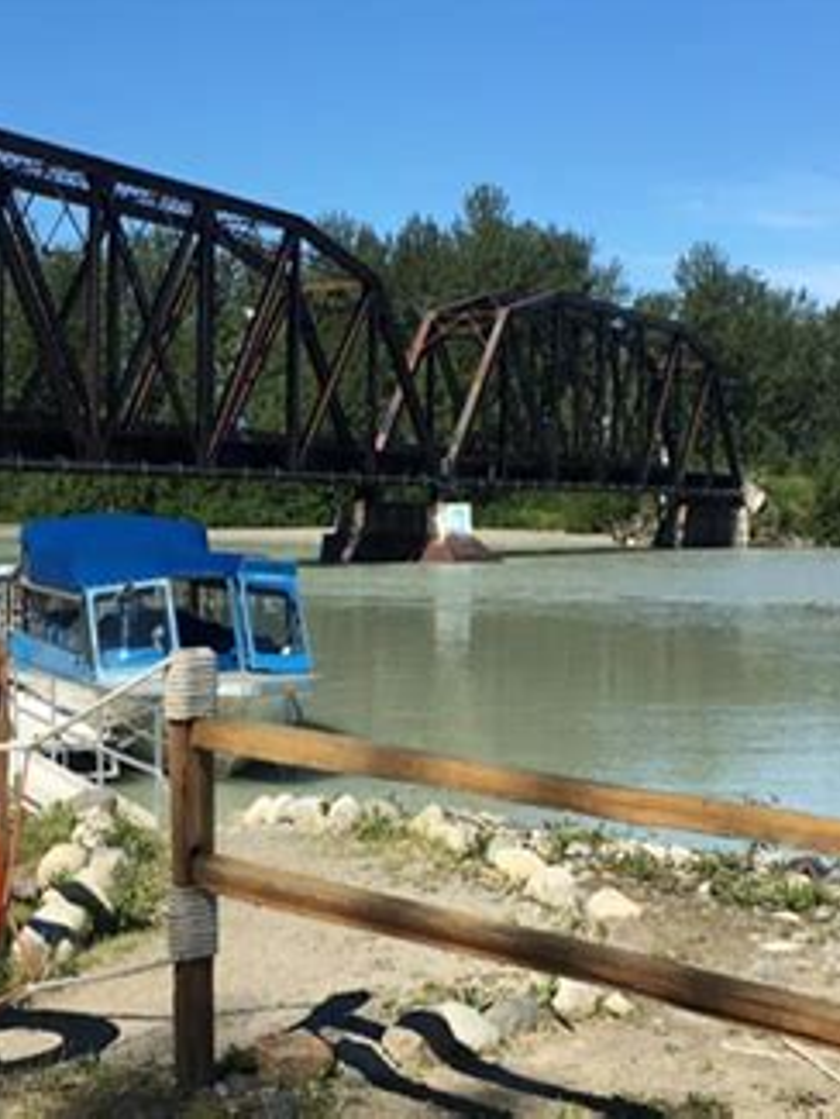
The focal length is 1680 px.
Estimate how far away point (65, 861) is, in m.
9.539
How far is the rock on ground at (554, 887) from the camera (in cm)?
989.1
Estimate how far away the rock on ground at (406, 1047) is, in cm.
639.8
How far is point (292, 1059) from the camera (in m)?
6.090
